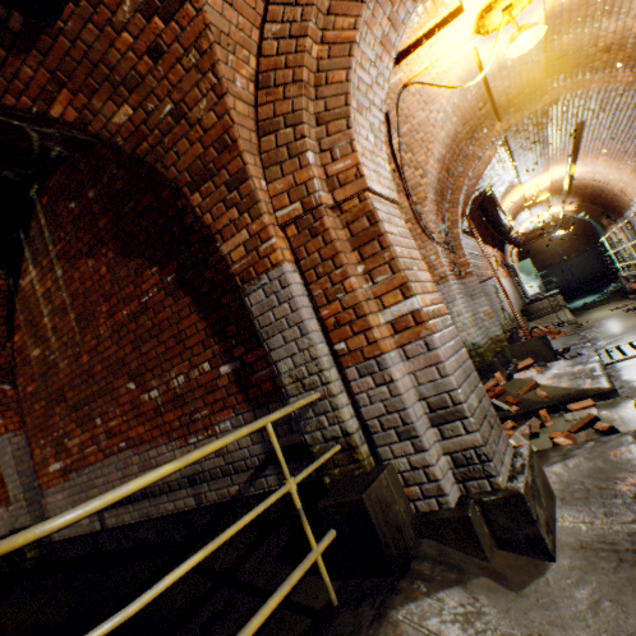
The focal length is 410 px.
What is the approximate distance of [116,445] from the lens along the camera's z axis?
4404 millimetres

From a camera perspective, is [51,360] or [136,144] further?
[51,360]

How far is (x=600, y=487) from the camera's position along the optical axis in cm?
313

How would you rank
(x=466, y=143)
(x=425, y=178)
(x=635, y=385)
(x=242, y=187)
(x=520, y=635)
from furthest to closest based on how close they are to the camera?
(x=466, y=143)
(x=425, y=178)
(x=635, y=385)
(x=242, y=187)
(x=520, y=635)

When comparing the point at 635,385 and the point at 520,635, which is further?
the point at 635,385

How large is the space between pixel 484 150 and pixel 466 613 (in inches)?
329

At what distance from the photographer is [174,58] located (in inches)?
107

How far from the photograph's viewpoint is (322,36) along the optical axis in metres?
2.87

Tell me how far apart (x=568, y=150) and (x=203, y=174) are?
1218cm

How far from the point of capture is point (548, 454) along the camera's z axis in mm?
4081

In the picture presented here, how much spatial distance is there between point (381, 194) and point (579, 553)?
8.26ft

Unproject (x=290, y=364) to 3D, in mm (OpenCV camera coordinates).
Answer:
(-212, 337, 2988)

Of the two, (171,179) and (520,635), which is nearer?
(520,635)

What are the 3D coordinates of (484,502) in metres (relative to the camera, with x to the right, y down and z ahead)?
(0.99, 1.10, 2.57)

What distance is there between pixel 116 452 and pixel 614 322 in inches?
474

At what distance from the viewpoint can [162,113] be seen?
2948 millimetres

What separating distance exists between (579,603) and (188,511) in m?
3.03

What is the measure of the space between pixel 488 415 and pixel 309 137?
7.72ft

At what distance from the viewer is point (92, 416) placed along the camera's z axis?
459cm

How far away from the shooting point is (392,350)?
284cm

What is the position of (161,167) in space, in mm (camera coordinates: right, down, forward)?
(-1265, -1209, 3165)

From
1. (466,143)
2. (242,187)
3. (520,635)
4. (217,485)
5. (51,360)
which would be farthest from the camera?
(466,143)

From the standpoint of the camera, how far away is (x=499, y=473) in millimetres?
2658
